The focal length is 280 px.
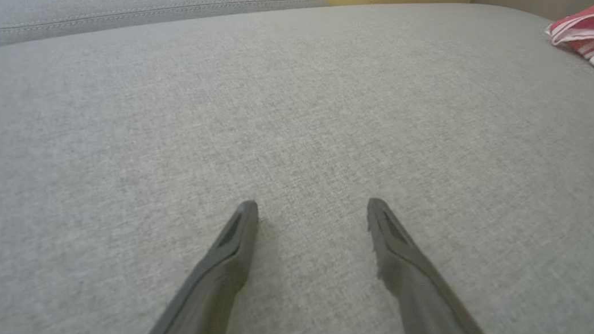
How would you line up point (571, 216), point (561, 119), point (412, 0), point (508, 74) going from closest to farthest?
point (571, 216) → point (561, 119) → point (508, 74) → point (412, 0)

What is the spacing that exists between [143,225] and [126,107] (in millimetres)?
77

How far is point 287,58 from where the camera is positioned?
19.7 centimetres

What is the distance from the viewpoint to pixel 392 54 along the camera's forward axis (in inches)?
8.48

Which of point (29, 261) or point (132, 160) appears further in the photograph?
point (132, 160)

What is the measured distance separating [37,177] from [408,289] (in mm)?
145

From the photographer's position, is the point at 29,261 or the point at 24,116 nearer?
the point at 29,261

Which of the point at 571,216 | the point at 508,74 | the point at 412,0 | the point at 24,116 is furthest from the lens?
the point at 412,0

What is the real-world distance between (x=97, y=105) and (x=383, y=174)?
0.15m

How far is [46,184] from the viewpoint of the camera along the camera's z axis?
0.366 feet

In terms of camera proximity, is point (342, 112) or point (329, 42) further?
point (329, 42)

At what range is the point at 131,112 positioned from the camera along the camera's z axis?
14.6 centimetres

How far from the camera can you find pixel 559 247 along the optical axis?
109 mm

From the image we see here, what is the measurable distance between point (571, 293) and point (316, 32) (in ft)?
0.79

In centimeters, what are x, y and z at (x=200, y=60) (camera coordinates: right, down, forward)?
(-6.4, -7.1, 19.0)

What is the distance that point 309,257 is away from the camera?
0.318 ft

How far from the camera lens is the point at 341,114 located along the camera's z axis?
15.4 centimetres

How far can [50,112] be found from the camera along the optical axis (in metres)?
0.14

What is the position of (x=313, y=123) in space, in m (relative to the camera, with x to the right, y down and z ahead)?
(0.009, -0.023, 0.147)

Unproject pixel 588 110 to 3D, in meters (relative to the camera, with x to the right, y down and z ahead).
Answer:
(0.217, -0.043, 0.190)

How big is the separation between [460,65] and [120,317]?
256 millimetres

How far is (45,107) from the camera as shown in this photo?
0.483 feet

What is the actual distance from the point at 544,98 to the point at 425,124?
117 mm
